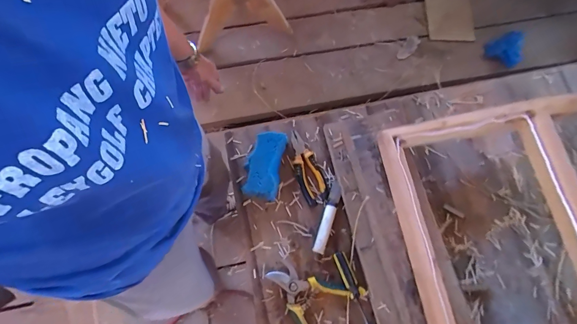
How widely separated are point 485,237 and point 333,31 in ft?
3.560

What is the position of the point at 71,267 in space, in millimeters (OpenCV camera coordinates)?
(-233, 113, 347)

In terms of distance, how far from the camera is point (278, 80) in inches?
56.78

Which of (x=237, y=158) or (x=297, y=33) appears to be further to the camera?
(x=297, y=33)

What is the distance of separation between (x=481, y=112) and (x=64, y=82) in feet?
2.416

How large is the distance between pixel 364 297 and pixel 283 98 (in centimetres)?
98.2

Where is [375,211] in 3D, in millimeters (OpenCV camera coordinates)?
(160, 92, 597)

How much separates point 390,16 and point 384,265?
3.793ft

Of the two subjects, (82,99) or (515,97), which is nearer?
(82,99)

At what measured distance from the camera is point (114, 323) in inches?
49.94

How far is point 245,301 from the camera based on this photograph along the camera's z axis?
4.178 feet

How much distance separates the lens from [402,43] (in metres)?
1.425

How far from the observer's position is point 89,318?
4.168ft

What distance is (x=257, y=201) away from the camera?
662 mm

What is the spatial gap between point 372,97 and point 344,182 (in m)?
0.818

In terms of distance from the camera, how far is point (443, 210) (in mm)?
678

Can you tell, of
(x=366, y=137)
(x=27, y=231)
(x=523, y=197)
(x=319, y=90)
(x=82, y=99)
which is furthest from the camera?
(x=319, y=90)

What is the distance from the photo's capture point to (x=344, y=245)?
2.138ft

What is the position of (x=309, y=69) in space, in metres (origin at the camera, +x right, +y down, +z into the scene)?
(0.096, -0.417, 1.453)

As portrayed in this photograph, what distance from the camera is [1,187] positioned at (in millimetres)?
187

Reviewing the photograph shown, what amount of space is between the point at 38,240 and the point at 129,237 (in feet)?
0.374

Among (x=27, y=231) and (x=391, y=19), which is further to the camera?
(x=391, y=19)

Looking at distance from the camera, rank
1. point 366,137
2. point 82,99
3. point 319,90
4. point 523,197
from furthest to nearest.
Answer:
point 319,90
point 523,197
point 366,137
point 82,99
